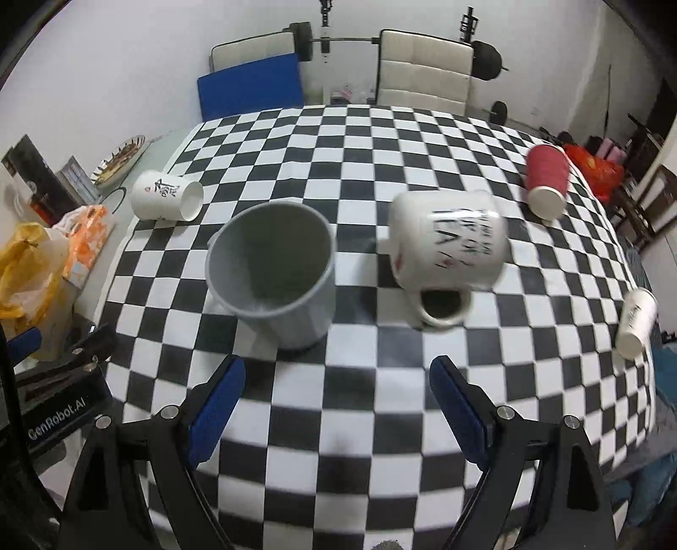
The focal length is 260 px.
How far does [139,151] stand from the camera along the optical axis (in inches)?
15.84

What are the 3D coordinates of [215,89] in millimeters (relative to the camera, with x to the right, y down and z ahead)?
(-519, -846, 790)

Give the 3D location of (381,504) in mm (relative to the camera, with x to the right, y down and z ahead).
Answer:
(39, 185, 163)

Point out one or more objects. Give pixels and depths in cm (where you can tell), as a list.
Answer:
- white printed mug (448, 250): 18.3 cm
- grey cup (273, 270)
- red paper cup (546, 180): 25.6 cm
- checkered tablecloth (381, 401): 20.6 cm
- white paper cup (167, 195): 26.0 cm

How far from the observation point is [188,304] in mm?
252

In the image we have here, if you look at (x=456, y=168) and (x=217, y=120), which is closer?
(x=456, y=168)

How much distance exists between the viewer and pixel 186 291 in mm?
259

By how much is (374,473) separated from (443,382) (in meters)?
0.143

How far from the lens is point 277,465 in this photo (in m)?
0.181

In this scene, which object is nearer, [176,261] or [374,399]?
[374,399]

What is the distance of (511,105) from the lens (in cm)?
163.2

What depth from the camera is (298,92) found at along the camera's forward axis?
2.930 ft

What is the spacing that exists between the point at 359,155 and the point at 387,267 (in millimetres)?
194

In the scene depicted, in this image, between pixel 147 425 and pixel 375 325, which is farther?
pixel 375 325

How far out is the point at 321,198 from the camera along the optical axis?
31.1 centimetres

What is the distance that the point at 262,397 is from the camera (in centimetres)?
20.9

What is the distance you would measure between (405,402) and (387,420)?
2.2 centimetres

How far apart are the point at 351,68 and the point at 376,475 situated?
233.5 centimetres
